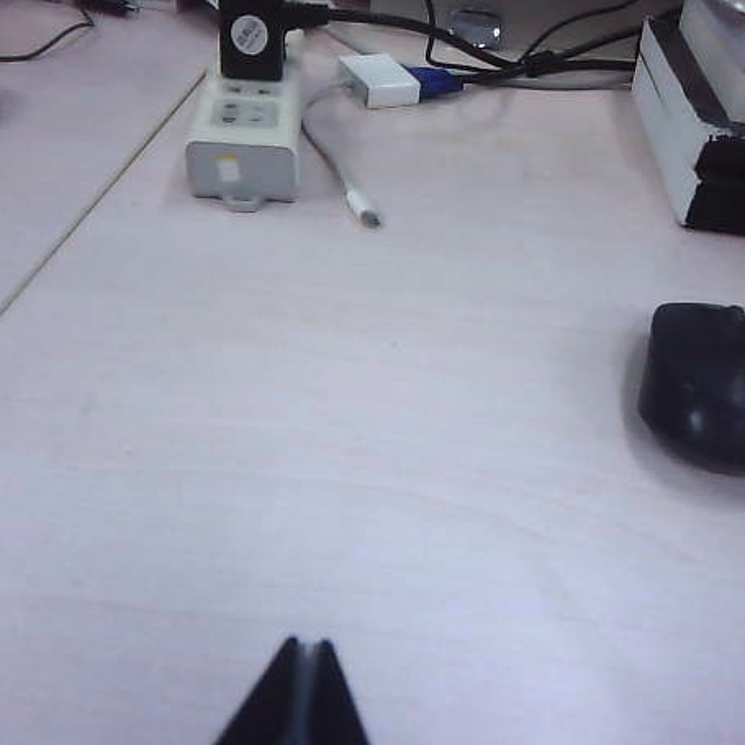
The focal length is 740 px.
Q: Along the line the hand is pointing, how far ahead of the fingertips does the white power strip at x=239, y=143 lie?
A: ~0.315 m.
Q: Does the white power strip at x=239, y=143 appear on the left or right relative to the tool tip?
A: Left.
